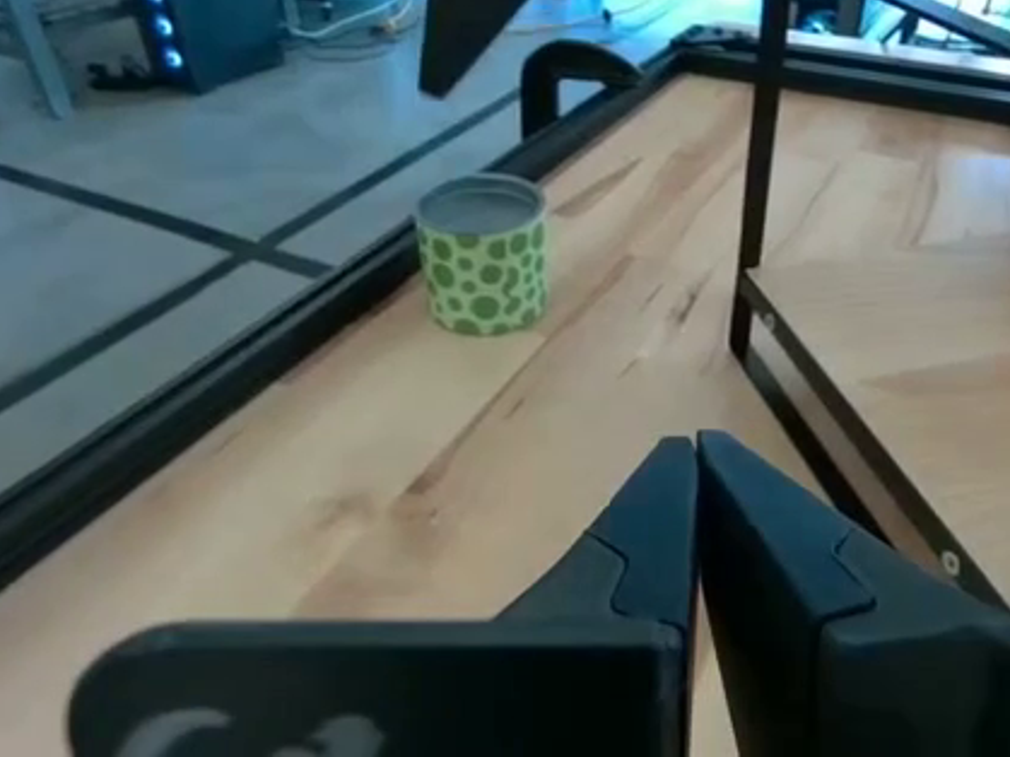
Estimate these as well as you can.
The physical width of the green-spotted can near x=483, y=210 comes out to 6 centimeters.
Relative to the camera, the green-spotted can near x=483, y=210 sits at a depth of 39 centimeters.
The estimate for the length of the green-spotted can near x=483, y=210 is 8 centimeters.
